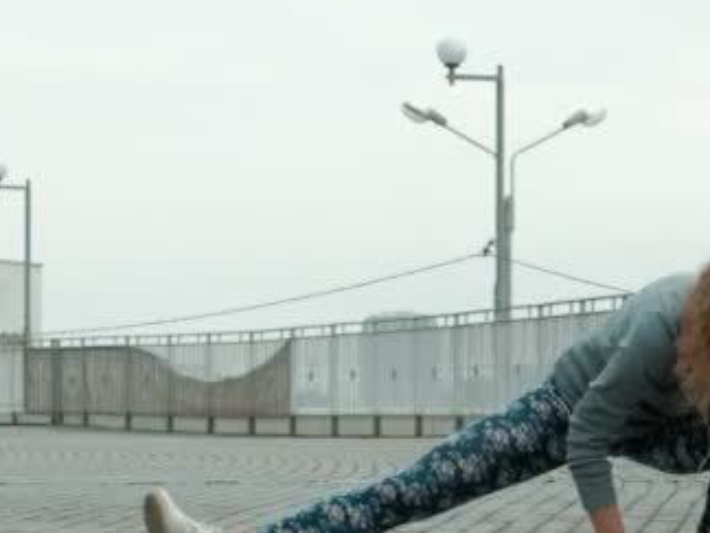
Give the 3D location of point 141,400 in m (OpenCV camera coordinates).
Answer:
(-3.72, 2.33, 42.12)

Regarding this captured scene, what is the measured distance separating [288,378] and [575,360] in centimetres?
3162

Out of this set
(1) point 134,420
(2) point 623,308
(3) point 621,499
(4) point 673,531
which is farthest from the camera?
(1) point 134,420

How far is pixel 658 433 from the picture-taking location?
641 cm

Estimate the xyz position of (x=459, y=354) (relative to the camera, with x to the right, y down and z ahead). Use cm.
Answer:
(151, 127, 3527)

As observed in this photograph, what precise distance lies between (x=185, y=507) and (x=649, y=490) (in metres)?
2.85

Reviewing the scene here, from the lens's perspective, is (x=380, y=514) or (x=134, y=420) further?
(x=134, y=420)

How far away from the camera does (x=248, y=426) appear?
124 feet

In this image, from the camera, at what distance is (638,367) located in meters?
6.08

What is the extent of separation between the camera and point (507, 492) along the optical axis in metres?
13.6

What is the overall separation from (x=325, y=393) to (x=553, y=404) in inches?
1216

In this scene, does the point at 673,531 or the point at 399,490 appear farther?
the point at 673,531

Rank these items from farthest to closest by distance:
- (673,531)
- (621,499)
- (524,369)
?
(524,369) > (621,499) > (673,531)

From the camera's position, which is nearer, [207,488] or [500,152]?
[207,488]

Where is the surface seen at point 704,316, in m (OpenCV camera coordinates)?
(0.83, 0.12, 5.78)

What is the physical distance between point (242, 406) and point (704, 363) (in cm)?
3280

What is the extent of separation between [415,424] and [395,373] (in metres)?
1.34

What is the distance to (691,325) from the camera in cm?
581

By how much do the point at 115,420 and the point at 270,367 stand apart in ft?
18.3

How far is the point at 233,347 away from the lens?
1582 inches

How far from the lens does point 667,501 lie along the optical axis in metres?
12.8

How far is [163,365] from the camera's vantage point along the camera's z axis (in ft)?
136

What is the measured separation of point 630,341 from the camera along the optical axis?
19.9 feet
